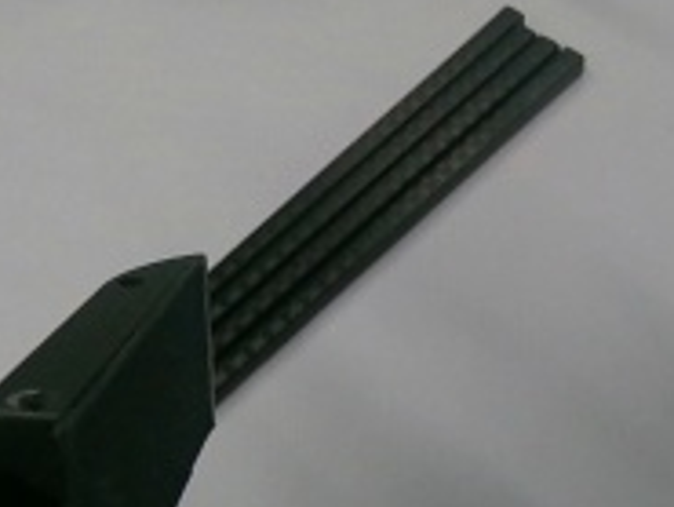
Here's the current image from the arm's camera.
Relative to the camera, pixel (x=617, y=465) sits at a depth of 139 millimetres.
Between pixel (x=264, y=257) and pixel (x=71, y=410), the one that lies farther from the camera is pixel (x=264, y=257).
The camera is separated from pixel (x=657, y=122) by 177 millimetres.
Checking pixel (x=643, y=45) against pixel (x=114, y=362), the one with less depth is pixel (x=114, y=362).
The distance separating pixel (x=643, y=45) and pixel (x=333, y=34) is roughly 78 millimetres.
